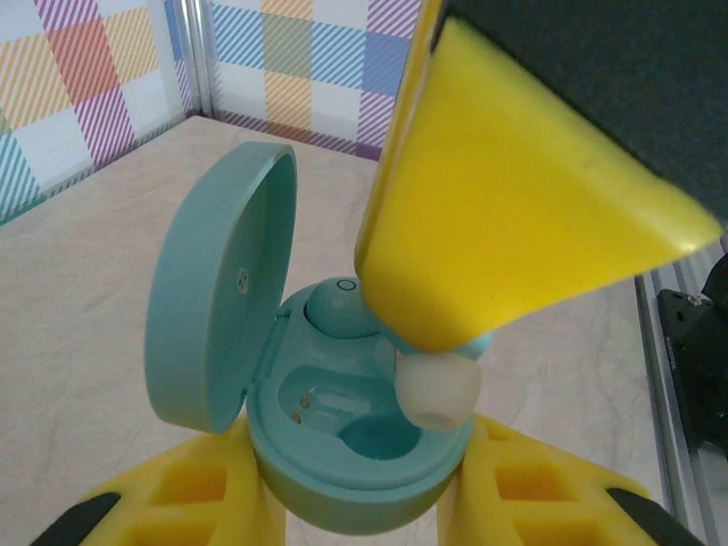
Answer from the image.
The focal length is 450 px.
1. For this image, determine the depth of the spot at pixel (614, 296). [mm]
Estimated at 506 millimetres.
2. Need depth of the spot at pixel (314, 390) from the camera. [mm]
The depth is 80 millimetres.
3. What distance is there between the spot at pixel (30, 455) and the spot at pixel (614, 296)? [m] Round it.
About 0.57 metres, straight-line.
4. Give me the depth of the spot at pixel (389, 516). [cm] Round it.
7 centimetres from the camera.
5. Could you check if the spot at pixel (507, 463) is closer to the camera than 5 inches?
yes
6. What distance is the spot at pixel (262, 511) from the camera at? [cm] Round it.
I'd estimate 7 centimetres.
